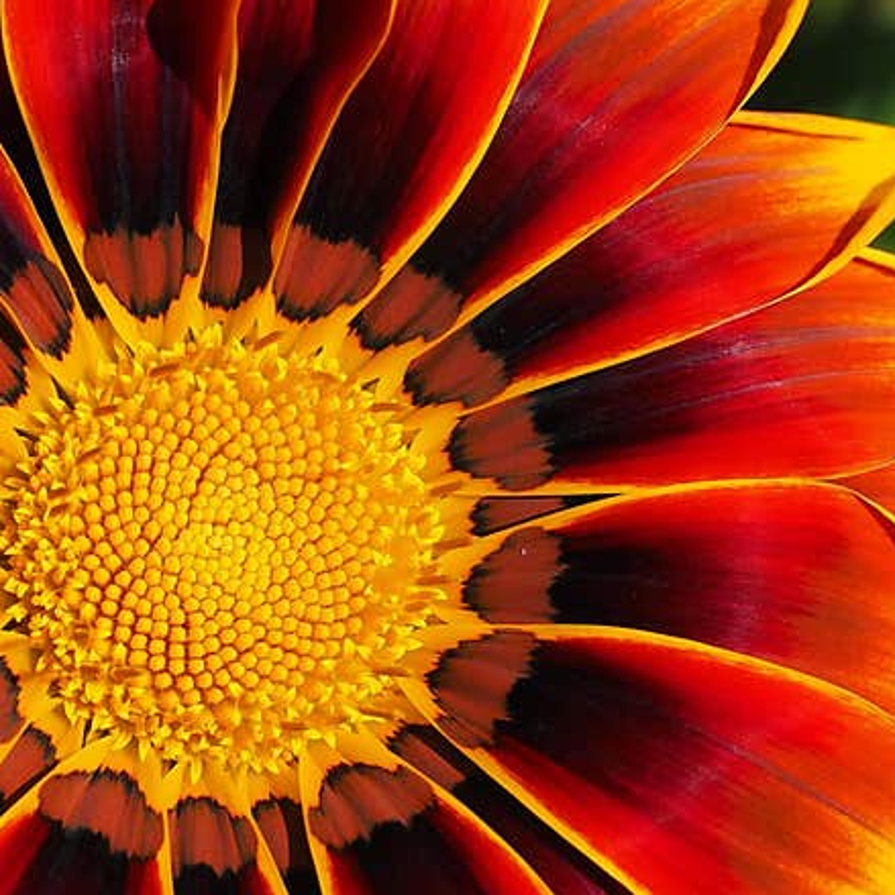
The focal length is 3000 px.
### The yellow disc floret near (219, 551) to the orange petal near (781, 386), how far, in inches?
1.1 inches

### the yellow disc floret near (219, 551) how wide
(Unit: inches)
0.8 inches

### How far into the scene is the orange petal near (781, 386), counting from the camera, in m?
0.141 meters

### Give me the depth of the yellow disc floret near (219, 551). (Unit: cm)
14.3 centimeters

